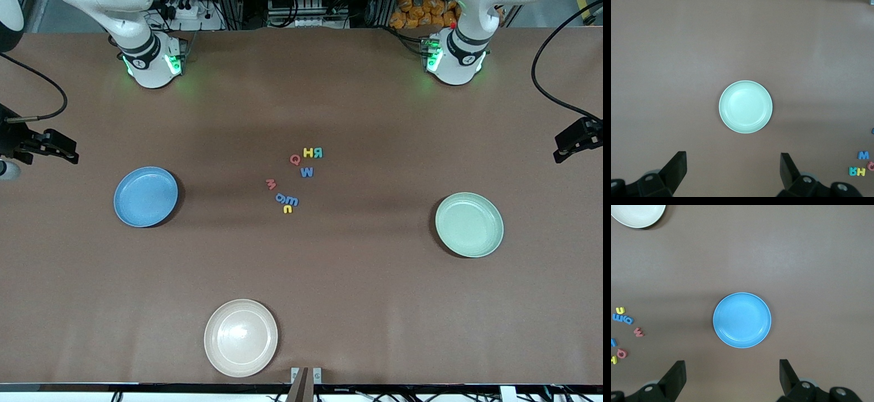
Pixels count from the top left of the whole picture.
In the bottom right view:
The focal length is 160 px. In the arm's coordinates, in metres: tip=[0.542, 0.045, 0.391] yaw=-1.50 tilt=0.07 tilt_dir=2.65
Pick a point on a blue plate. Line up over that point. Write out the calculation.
Blue plate: pixel (742, 320)
Spot straight below the gripper: (743, 301)
Error right in the image ≈ -0.003 m
Error up in the image ≈ -0.067 m
Image right, in the arm's axes = (cos(yaw), sin(yaw)) = (cos(-1.50), sin(-1.50)) = (0.071, -0.997)
Image up, in the arm's axes = (-sin(yaw), cos(yaw)) = (0.997, 0.071)
Move = error right * image right + error up * image up = -0.003 * (0.071, -0.997) + (-0.067) * (0.997, 0.071) = (-0.067, -0.002) m
Target = tip + move = (0.542, 0.045) + (-0.067, -0.002) = (0.475, 0.043) m
Distance to move = sqrt((-0.067)^2 + (-0.002)^2) = 0.067 m
Lined up already (within 0.02 m)? 0.067 >= 0.02, so no
